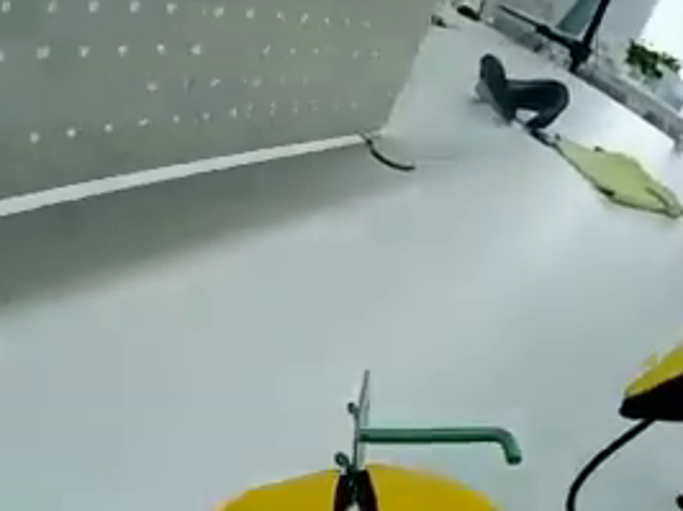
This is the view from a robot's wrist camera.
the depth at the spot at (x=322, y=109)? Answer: Approx. 46.0 centimetres
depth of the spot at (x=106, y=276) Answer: Approx. 27.9 centimetres
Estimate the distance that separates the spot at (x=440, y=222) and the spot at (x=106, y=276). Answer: Approx. 29.2 centimetres
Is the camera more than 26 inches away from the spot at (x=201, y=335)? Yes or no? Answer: No
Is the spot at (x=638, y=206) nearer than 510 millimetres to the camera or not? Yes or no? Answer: No
